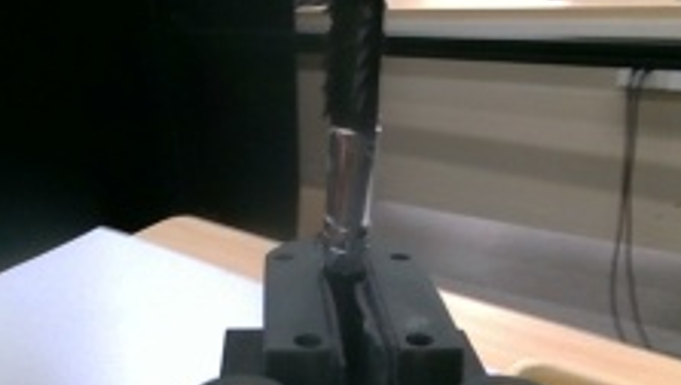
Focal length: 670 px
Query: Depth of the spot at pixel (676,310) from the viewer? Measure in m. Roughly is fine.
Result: about 1.5 m
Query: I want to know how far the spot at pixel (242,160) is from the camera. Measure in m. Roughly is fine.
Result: about 1.6 m
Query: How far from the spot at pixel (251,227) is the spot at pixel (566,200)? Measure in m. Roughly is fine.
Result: about 0.7 m
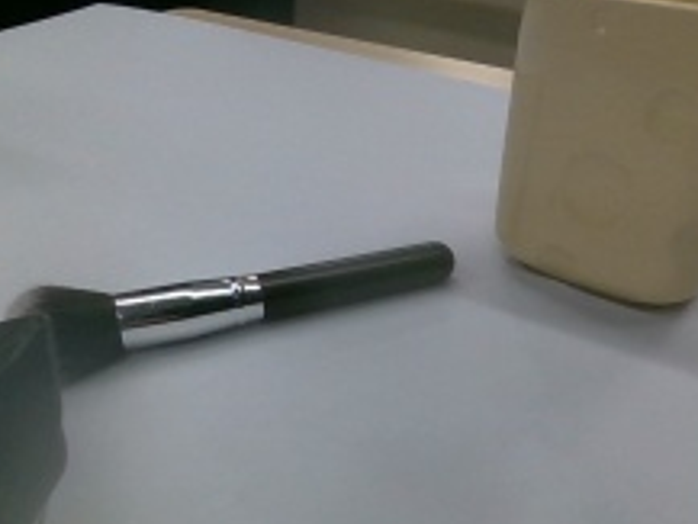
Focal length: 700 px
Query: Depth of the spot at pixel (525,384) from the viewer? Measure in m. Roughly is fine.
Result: about 0.2 m
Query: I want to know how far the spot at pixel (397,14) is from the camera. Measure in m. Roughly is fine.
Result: about 1.7 m
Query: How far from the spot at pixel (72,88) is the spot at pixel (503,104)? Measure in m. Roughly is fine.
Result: about 0.3 m
